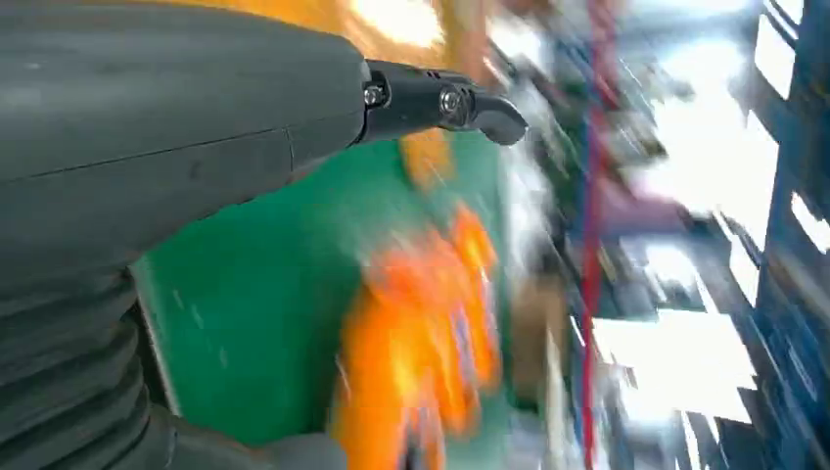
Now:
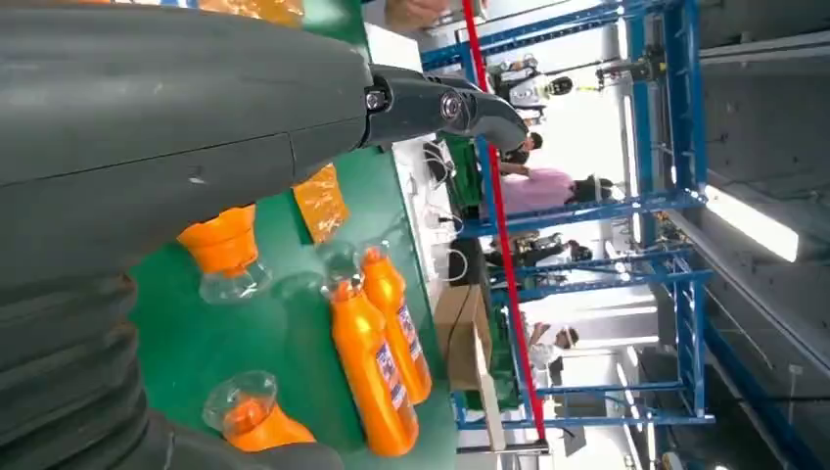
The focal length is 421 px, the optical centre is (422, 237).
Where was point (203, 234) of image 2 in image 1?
hidden
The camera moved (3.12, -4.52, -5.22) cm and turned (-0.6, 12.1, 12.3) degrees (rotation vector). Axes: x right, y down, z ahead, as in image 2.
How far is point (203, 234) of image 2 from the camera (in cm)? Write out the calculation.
Match in image 1: hidden, so can't triangulate
Depth by eye ≈ 31.3 cm
